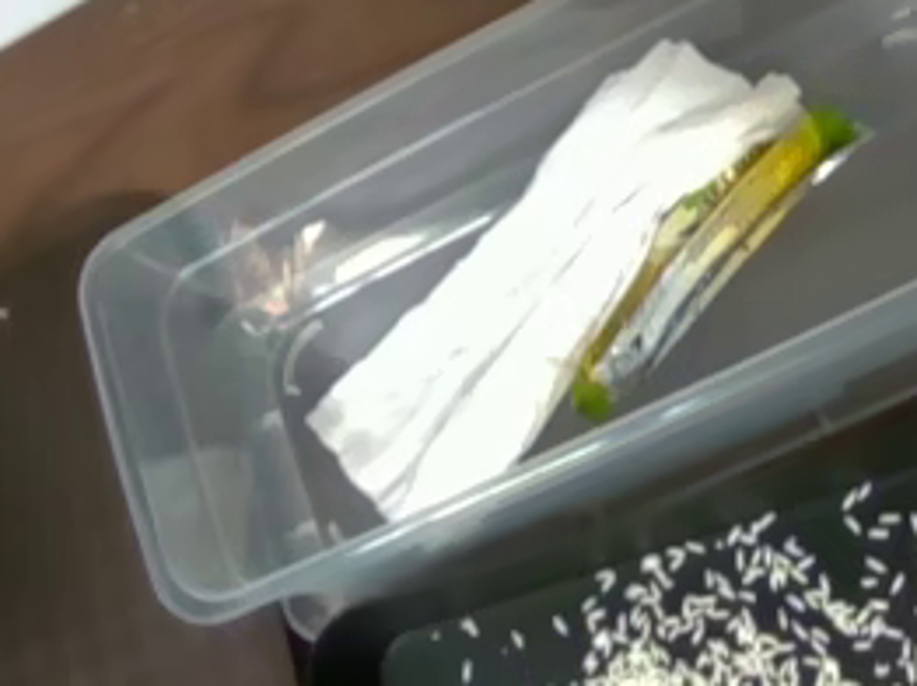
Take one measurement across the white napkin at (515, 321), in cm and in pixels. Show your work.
Actual size ≈ 19.7 cm
Endpoints: (364, 491), (737, 73)
Size in pixels = √((737 - 364)² + (491 - 73)²) = 560 px
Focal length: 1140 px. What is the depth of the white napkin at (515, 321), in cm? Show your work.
Depth = focal length × actual size / size in pixels = 1140 × 19.7 / 560 = 40.1 cm
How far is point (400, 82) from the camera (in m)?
0.363
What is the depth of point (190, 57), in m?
0.508
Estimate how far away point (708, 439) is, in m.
0.381
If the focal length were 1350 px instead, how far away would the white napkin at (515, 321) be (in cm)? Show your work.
Depth = focal length × actual size / size in pixels = 1350 × 19.7 / 560 = 47.5 cm
